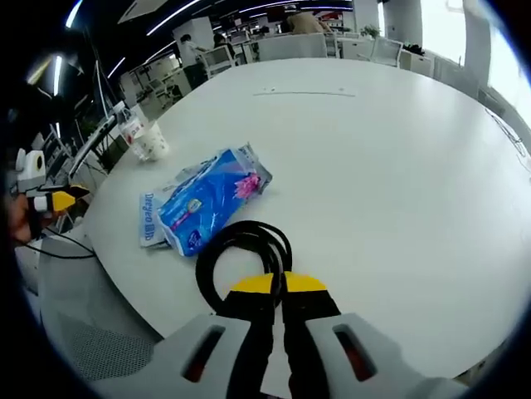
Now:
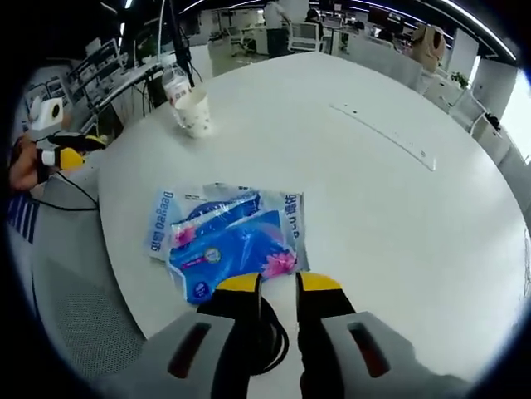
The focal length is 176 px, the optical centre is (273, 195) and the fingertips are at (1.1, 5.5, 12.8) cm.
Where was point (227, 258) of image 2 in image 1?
[207, 201]
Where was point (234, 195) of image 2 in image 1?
[198, 169]
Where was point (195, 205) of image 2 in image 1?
[172, 192]
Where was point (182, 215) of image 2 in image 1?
[164, 202]
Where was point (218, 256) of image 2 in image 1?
[199, 204]
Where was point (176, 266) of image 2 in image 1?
[167, 224]
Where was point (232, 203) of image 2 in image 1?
[198, 173]
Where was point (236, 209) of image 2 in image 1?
[202, 173]
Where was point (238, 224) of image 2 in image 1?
[206, 174]
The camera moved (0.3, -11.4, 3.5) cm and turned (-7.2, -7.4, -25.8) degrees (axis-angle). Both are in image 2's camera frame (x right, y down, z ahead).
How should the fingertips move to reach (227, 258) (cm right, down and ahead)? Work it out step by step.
Same point in image 1: (207, 201)
Lens distortion: small
Without the rotation = (207, 201) rotated by (7.2, 7.4, 25.8) degrees = (239, 156)
Disparity in y = 156 - 258 = -102 px
Pixels from centre = 156 - 195 = -39 px
Depth = (focal length * move down - pixels from centre * move ahead) / disparity = (176 * (-11.4) - (-39) * 3.5) / (-102) = (-2006.4 - (-136.5)) / (-102) = -1869.9 / (-102) = 18.3 cm
Right of the camera ~ -5.1 cm
Down from the camera ~ 7.0 cm
From the fingertips = (right, down, depth) - fingertips = (-5.1, 7.0, 18.3) - (1.1, 5.5, 12.8) = (-6.2, 1.5, 5.5) cm
Is that point where the fingertips would close? no
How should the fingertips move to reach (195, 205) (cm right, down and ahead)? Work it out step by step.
Same point in image 1: (172, 192)
Lens distortion: too large to triangulate
Depth ~ 22.6 cm
Right of the camera ~ -10.8 cm
Down from the camera ~ 1.5 cm
From the fingertips = (right, down, depth) - fingertips = (-10.8, 1.5, 22.6) - (1.1, 5.5, 12.8) = (-11.9, -4.0, 9.8) cm
Is that point where the fingertips would close? no
